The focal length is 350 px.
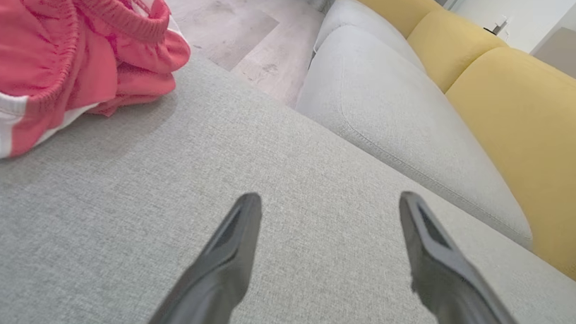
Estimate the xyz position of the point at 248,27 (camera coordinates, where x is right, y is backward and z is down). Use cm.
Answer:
(-20.3, -189.2, -71.6)

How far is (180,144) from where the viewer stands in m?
0.272

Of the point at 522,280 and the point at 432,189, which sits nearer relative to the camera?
the point at 522,280

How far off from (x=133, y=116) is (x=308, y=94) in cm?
72.0

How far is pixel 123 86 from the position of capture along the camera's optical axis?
24.6 cm

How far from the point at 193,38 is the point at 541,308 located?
141.7cm

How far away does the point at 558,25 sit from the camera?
1558 millimetres

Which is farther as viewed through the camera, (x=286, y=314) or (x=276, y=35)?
(x=276, y=35)

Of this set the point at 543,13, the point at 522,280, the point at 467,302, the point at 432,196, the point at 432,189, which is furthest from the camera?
the point at 543,13

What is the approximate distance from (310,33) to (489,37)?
4.351ft

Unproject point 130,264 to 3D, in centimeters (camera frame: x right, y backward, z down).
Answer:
(-8.1, -18.4, 5.3)

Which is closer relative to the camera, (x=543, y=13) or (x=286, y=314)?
(x=286, y=314)

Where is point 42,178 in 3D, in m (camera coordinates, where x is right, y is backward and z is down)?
(-0.133, -0.200, 0.009)

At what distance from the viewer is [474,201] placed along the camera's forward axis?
0.648 m

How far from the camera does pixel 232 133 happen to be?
31.7cm

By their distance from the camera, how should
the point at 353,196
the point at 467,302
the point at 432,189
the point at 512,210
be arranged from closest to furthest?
the point at 467,302, the point at 353,196, the point at 432,189, the point at 512,210

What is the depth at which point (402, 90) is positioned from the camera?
35.66 inches

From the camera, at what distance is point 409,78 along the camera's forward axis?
43.31 inches

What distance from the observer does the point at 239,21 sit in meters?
1.887

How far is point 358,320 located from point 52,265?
174 millimetres

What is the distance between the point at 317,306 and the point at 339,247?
0.061 meters

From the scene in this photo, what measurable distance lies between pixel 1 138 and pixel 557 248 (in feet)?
3.032

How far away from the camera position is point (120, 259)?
0.604ft
